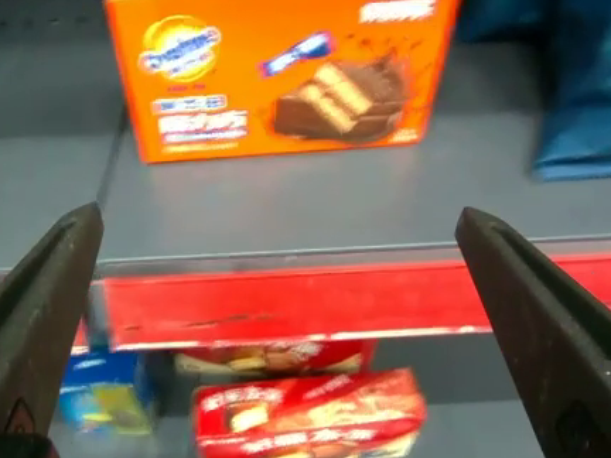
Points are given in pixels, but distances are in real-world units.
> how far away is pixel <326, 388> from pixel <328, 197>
30.1 centimeters
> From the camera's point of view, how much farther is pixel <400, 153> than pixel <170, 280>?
8.4 centimeters
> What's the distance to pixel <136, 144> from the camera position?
31.7 centimeters
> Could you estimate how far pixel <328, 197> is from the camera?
28.8 centimeters
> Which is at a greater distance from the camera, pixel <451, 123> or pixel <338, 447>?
pixel <338, 447>
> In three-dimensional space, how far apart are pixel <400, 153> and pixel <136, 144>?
18.1 centimeters
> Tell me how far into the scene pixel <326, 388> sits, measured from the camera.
51.8 centimeters
